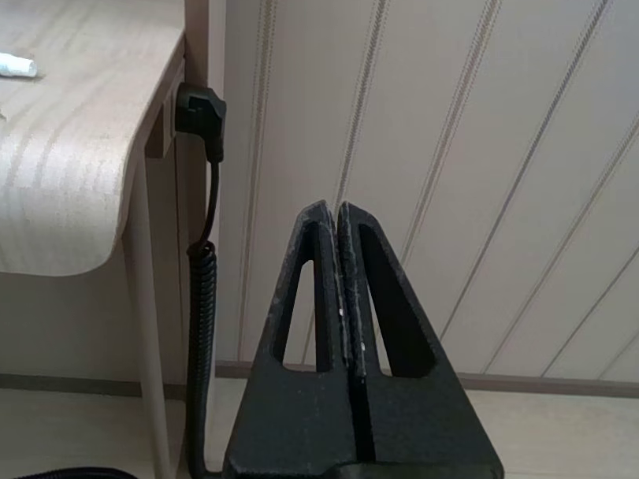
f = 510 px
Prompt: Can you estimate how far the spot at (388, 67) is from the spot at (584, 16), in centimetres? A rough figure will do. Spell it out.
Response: Twenty-one centimetres

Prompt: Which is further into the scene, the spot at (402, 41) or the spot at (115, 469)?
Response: The spot at (115, 469)

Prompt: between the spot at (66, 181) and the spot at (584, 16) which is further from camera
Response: The spot at (584, 16)

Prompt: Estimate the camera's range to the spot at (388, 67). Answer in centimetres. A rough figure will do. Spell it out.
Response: Fifty-six centimetres

